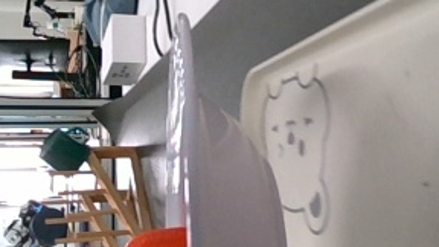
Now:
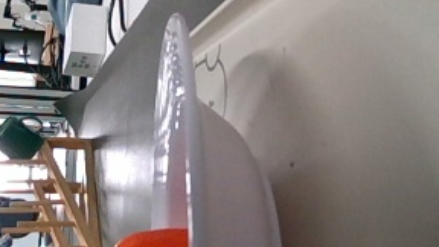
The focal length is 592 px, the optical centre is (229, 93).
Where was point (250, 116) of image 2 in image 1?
[363, 135]
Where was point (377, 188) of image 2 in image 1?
out of view
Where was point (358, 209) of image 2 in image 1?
out of view
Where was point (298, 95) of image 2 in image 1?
[429, 116]
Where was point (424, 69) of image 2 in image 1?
out of view
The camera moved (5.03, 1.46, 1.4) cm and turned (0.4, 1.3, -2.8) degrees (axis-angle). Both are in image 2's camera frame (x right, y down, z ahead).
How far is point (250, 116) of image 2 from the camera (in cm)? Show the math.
Match in image 1: (363, 135)
Lens distortion: small
Without the rotation = (363, 135) rotated by (-0.4, -1.3, 2.8) degrees = (347, 145)
Parallax in x = 347 - 250 = 97 px
Pixels from centre = 347 - 229 = 118 px
Depth = (focal length * move right - pixels from centre * move ahead) / parallax = (592 * 5.03 - 118 * 1.4) / 97 = (2977.76 - 165.2) / 97 = 2812.56 / 97 = 29.0 cm
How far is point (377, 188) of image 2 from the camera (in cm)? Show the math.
Match in image 1: out of view, so can't triangulate
Depth by eye ≈ 17.6 cm
